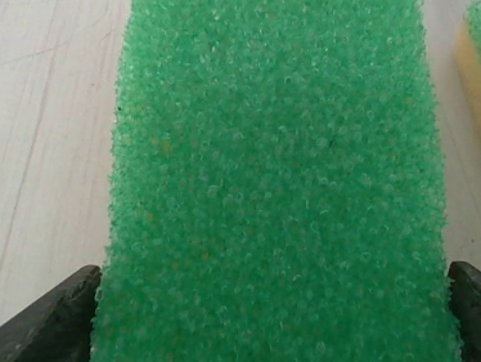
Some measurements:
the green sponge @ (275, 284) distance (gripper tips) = 0.9 cm.
